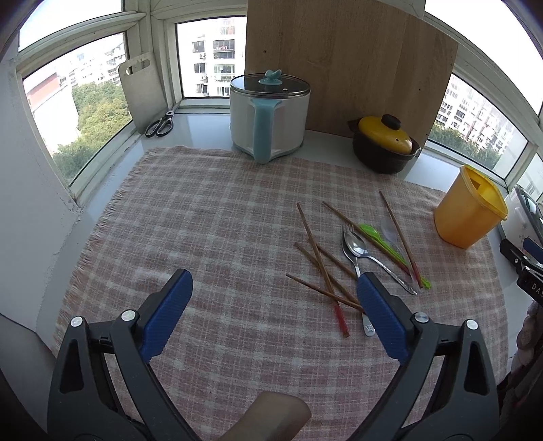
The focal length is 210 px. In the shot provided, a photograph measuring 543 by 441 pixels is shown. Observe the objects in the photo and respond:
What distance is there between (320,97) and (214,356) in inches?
22.47

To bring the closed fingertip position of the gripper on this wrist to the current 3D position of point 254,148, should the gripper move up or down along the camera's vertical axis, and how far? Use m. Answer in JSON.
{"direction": "up", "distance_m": 0.154}

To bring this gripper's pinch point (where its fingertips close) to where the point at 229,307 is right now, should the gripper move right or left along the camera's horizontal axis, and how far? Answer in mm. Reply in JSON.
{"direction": "left", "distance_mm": 55}

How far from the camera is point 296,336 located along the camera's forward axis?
23.3 cm

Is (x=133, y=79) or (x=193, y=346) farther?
(x=133, y=79)

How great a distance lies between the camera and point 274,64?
0.416 m

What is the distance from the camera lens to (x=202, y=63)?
0.502m

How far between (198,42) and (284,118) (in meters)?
0.429

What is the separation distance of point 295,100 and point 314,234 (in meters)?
0.244

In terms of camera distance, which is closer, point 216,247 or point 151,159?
point 216,247

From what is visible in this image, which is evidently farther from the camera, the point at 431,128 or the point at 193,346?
the point at 431,128

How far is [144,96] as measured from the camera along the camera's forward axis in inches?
17.89

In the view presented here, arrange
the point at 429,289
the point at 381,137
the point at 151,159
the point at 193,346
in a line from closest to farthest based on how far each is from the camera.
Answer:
the point at 193,346, the point at 429,289, the point at 381,137, the point at 151,159

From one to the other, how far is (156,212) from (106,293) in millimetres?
170

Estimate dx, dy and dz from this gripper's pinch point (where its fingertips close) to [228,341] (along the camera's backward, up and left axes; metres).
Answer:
(-0.092, -0.123, 0.054)

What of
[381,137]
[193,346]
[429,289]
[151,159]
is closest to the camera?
[193,346]

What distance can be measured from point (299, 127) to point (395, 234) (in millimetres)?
288

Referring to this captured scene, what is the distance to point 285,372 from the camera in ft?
0.662

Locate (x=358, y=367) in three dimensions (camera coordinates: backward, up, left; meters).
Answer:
(-0.204, -0.201, -0.113)

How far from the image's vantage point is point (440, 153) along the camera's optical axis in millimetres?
559

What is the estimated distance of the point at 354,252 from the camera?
0.304 metres

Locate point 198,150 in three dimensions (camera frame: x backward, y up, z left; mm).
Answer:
(-449, 150, 171)

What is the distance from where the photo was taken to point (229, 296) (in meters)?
0.260

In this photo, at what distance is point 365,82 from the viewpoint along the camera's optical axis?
0.409 m

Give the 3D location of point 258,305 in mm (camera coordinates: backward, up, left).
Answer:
(-256, -118, 18)

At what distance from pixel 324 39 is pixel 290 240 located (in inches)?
17.94

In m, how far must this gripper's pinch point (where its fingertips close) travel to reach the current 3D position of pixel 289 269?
0.168
